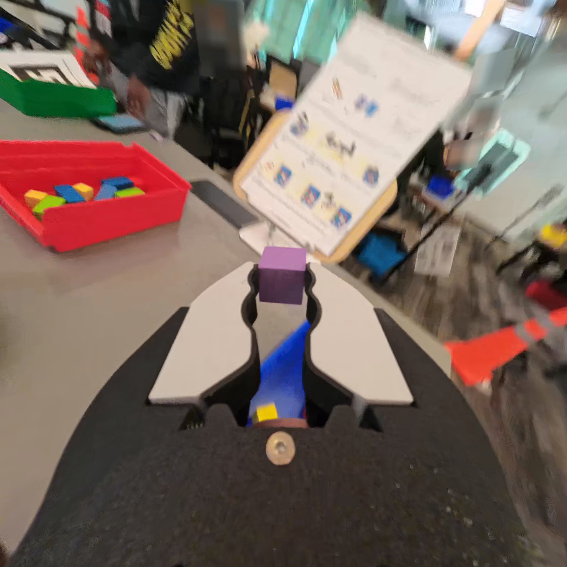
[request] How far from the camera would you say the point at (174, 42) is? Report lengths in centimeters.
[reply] approx. 87.7 cm
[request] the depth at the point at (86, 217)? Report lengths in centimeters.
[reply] approx. 42.1 cm
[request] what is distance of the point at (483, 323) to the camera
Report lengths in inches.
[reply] approx. 91.1 in
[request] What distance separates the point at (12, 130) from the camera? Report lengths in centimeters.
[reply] approx. 65.3 cm
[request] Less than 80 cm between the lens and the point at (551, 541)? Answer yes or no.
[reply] no
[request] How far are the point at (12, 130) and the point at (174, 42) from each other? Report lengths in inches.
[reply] approx. 24.5 in
